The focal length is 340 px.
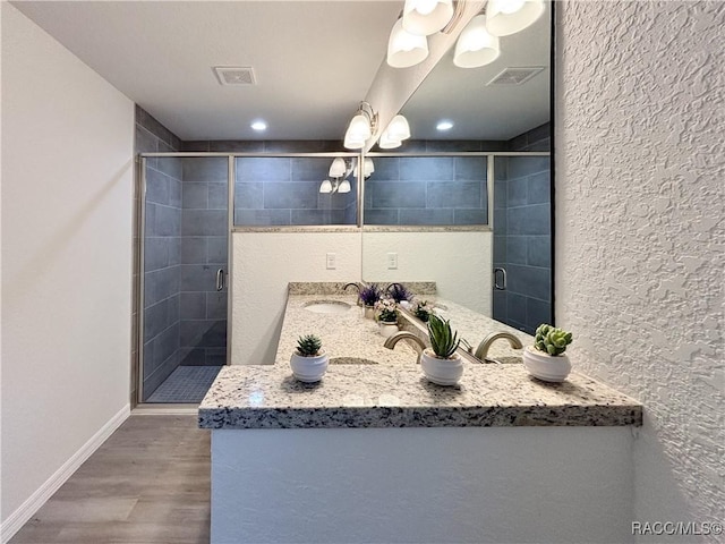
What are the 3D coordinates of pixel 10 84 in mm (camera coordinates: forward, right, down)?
(1458, -1487, -792)

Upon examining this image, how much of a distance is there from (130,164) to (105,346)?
49.9 inches

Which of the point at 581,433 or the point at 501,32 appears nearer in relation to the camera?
the point at 581,433

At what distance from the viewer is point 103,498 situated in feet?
5.41

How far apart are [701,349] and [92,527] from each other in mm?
2145

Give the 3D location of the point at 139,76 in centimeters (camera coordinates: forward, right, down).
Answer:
(210, -136, -119)

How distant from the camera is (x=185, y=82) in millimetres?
2174

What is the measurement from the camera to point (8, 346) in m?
1.48

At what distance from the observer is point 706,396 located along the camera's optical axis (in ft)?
1.59

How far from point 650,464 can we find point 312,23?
1915 mm

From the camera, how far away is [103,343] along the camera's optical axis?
2.19 m

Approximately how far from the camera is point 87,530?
1.45 metres

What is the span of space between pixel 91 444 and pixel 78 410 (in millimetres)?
239

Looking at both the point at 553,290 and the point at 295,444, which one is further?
the point at 553,290

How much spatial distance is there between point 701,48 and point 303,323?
164 cm

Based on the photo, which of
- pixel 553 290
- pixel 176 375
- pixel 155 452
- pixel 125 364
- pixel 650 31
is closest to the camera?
pixel 650 31

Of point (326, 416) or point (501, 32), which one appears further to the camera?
point (501, 32)

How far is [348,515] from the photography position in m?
0.61

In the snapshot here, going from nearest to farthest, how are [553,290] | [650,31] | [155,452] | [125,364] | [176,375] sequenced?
1. [650,31]
2. [553,290]
3. [155,452]
4. [125,364]
5. [176,375]

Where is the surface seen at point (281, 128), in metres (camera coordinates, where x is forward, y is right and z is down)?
(3.03, -0.71, -1.26)

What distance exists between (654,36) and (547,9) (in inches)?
13.6

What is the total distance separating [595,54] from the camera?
0.67 metres

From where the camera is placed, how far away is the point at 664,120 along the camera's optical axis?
54 centimetres
